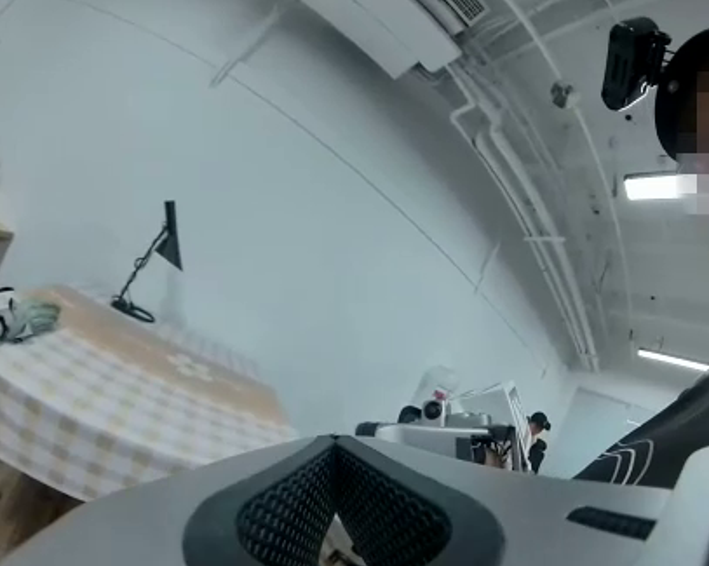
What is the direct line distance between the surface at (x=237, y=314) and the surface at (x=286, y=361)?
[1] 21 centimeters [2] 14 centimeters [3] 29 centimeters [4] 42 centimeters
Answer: 4
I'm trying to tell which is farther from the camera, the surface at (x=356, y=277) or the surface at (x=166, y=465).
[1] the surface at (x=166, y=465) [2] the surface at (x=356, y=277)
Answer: 2
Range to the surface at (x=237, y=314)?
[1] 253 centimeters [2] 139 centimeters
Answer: 2
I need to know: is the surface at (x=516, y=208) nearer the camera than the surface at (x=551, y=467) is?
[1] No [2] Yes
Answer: 2
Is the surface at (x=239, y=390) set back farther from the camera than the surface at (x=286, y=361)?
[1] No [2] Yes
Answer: 1
